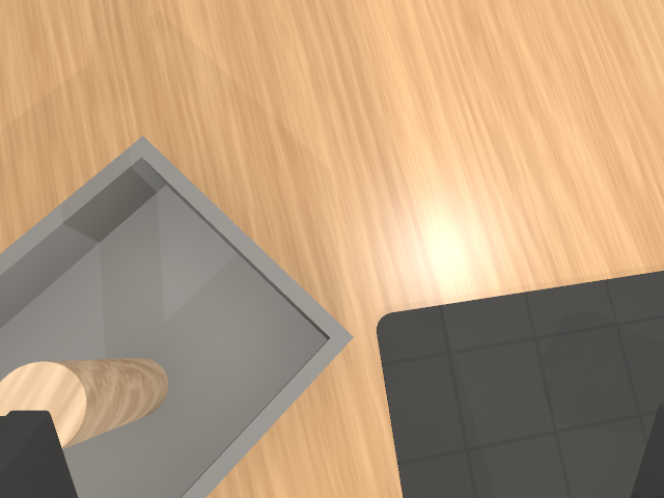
Which one is less deep in the scene, the tray at <139, 304> or the cylinder at <83, 394>? Answer: the cylinder
Does the spot at pixel <519, 337> fall at a range of less than 0.1 meters from the camera? Return a boolean. Answer: false
Give the depth of the spot at pixel <199, 458> relative to the camera. [m] Answer: 0.234 meters
How far into the scene is the spot at pixel <529, 366>, counting from the camera (m)? Answer: 0.250 meters
Find the distance between the spot at pixel <519, 337> and the tray at <139, 304>. [m] Answer: 0.196 meters
camera to the spot at pixel <359, 260> distance pls
[m] Answer: 0.260 meters
